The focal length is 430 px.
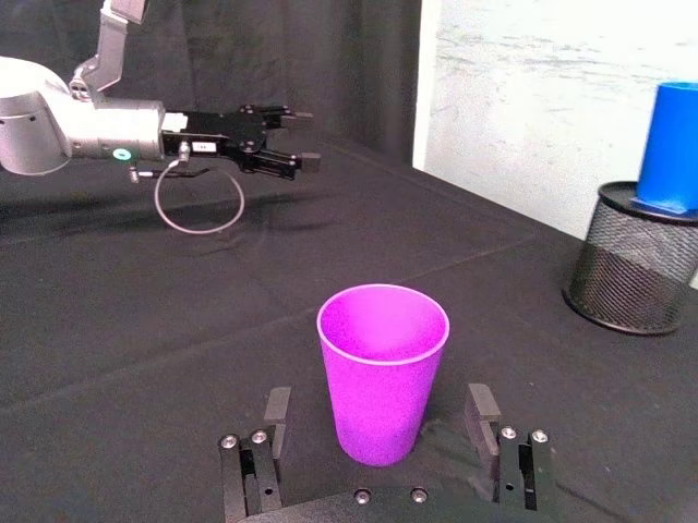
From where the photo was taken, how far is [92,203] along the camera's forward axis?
553 millimetres

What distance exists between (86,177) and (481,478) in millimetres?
669

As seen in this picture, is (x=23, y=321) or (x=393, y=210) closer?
(x=23, y=321)

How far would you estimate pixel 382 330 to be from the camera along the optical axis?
0.25 meters

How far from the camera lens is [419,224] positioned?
20.24 inches

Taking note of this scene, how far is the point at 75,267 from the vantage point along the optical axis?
1.342 feet

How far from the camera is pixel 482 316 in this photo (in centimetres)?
35.5

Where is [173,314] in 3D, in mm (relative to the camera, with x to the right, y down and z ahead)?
(-141, 42, 347)

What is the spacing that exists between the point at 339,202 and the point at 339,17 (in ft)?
1.68

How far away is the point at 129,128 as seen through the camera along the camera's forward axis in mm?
384

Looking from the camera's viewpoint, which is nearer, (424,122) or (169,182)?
(169,182)

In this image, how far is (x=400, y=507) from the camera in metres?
0.10

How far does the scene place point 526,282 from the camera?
1.313 feet

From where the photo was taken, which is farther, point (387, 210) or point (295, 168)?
point (387, 210)

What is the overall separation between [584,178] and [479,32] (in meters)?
0.38

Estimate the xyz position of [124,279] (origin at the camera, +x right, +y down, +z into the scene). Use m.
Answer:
(-0.205, 0.016, 0.392)

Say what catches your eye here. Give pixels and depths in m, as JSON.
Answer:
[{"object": "blue cup", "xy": [671, 147], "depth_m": 0.299}, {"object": "purple cup", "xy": [382, 372], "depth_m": 0.184}]

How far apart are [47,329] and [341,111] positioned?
0.78 meters
